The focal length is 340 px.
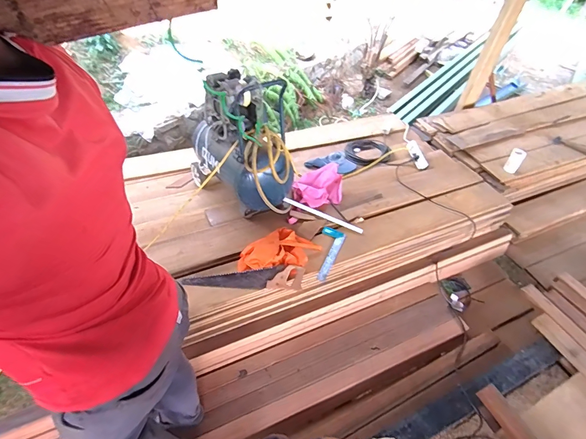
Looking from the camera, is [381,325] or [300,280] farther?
[381,325]

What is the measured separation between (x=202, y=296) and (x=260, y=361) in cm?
39.4

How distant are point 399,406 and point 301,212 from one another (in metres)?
0.938

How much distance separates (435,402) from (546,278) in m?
1.228

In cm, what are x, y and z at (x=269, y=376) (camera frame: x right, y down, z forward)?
(-10.1, 66.5, 145.9)

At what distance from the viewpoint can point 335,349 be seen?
1.535 m

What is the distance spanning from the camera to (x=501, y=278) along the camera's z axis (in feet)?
6.563

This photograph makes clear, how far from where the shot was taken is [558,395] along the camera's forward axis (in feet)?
4.705

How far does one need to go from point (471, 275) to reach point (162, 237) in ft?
5.725

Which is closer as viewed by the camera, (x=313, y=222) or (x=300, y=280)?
(x=300, y=280)

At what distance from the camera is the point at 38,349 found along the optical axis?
488 millimetres

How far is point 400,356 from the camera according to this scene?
1560 millimetres

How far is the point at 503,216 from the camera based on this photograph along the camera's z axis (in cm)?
198.5

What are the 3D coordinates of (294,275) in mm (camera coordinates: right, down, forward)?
(5, 234, 1434)

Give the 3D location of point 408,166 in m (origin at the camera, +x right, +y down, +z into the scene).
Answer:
(0.716, -0.326, 2.134)

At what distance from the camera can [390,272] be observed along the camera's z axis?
5.625 ft

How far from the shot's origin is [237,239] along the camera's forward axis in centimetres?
160.3

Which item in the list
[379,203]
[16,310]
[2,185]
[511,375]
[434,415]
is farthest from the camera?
[379,203]

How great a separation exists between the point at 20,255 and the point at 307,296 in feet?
4.276

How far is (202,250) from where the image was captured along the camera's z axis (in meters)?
1.536

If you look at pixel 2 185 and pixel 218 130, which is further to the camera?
pixel 218 130

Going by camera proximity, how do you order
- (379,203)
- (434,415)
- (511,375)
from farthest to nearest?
(379,203) → (511,375) → (434,415)

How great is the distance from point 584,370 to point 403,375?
0.764 metres
